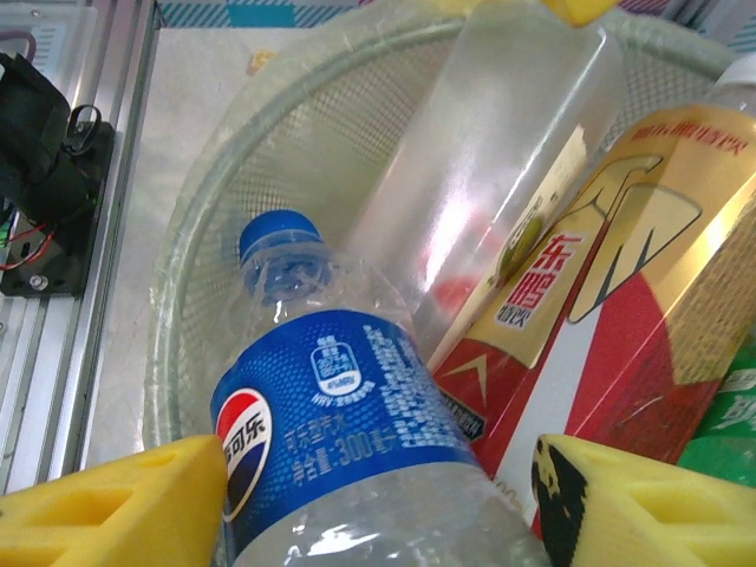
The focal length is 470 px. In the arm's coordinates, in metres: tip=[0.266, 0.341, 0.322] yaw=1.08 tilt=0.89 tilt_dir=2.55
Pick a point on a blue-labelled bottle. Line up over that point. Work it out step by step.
Blue-labelled bottle: at (343, 402)
Spot straight below the gripper: (379, 460)
Error right in the image ≈ -0.008 m
Error up in the image ≈ 0.009 m
Image right, in the arm's axes = (cos(yaw), sin(yaw)) = (cos(1.08), sin(1.08)) = (0.471, 0.882)
Image up, in the arm's axes = (-sin(yaw), cos(yaw)) = (-0.882, 0.471)
Move = error right * image right + error up * image up = -0.008 * (0.471, 0.882) + 0.009 * (-0.882, 0.471) = (-0.012, -0.003) m
Goal = tip + move = (0.266, 0.341) + (-0.012, -0.003) = (0.254, 0.338) m
Length of the move = sqrt((-0.012)^2 + (-0.003)^2) = 0.012 m
Already lined up (within 0.02 m)? 0.012 < 0.02, so yes
